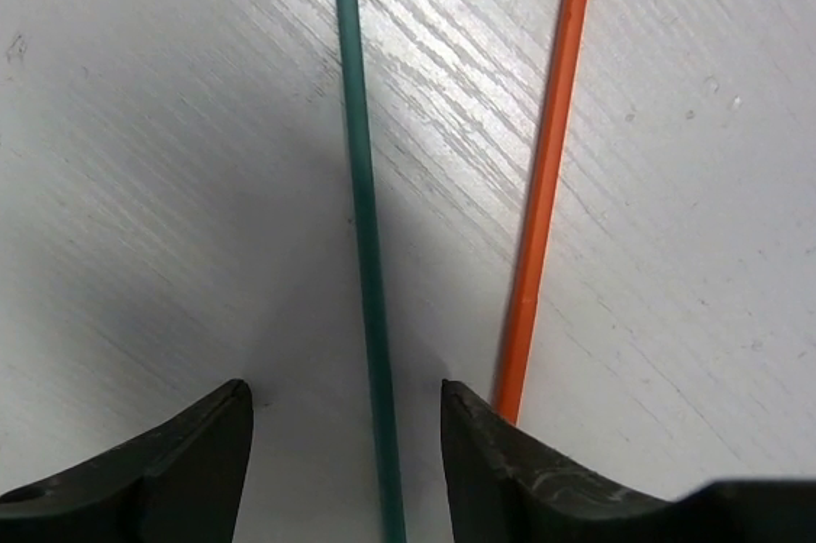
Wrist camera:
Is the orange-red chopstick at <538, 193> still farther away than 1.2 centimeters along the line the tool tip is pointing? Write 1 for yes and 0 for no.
1
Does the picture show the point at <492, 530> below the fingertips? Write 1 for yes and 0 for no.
1.
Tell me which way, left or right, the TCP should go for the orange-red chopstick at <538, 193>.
Right.
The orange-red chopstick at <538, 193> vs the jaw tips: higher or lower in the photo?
Higher.
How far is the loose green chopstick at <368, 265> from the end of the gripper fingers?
34 millimeters.
